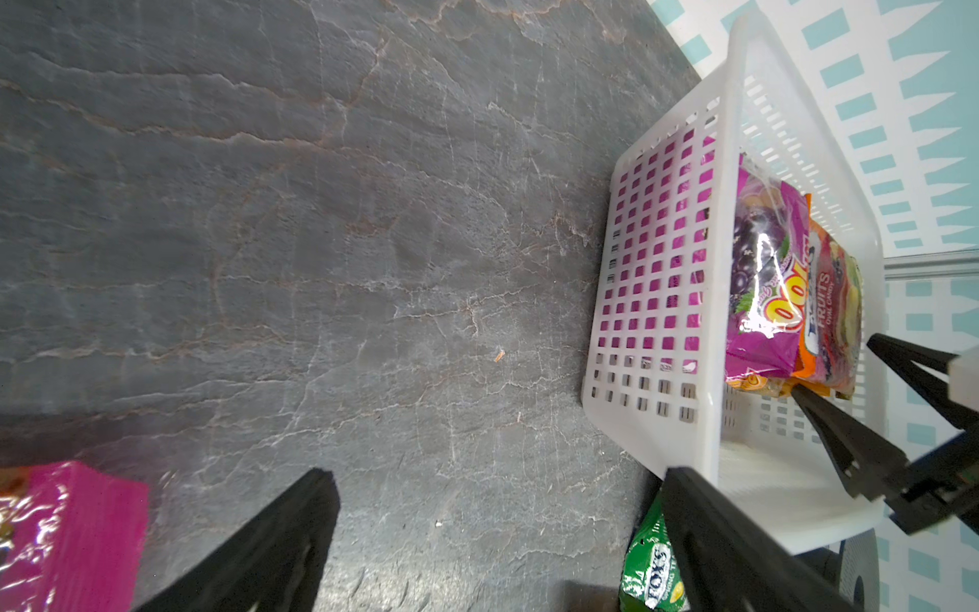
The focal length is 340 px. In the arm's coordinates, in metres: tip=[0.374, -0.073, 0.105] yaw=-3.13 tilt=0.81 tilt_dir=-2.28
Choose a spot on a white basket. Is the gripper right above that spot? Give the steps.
White basket: pixel (658, 398)
Spot straight below the gripper: (389, 421)
Gap right in the picture ≈ 0.112 m
Gap up in the picture ≈ 0.010 m
Picture right, in the arm's axes = (cos(yaw), sin(yaw)) = (cos(-3.13), sin(-3.13)) = (-1.000, -0.012)
Picture up, in the arm's axes = (-sin(yaw), cos(yaw)) = (0.012, -1.000)
Move = gap right * picture right + gap up * picture up = 0.112 * (-1.000, -0.012) + 0.010 * (0.012, -1.000) = (-0.112, -0.011) m
Goal = tip + move = (0.374, -0.073) + (-0.112, -0.011) = (0.262, -0.084) m
Length of the move = sqrt((-0.112)^2 + (-0.011)^2) = 0.113 m
Lined up (within 0.02 m)? 0.113 >= 0.02, so no
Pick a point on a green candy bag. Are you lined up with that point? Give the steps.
Green candy bag: pixel (650, 587)
Spot straight below the gripper: (389, 421)
Gap right in the picture ≈ 0.206 m
Gap up in the picture ≈ -0.143 m
Picture right, in the arm's axes = (cos(yaw), sin(yaw)) = (cos(-3.13), sin(-3.13)) = (-1.000, -0.012)
Picture up, in the arm's axes = (-sin(yaw), cos(yaw)) = (0.012, -1.000)
Move = gap right * picture right + gap up * picture up = 0.206 * (-1.000, -0.012) + (-0.143) * (0.012, -1.000) = (-0.208, 0.141) m
Goal = tip + move = (0.374, -0.073) + (-0.208, 0.141) = (0.166, 0.068) m
Length of the move = sqrt((-0.208)^2 + 0.141^2) = 0.251 m
Lined up (within 0.02 m)? 0.251 >= 0.02, so no
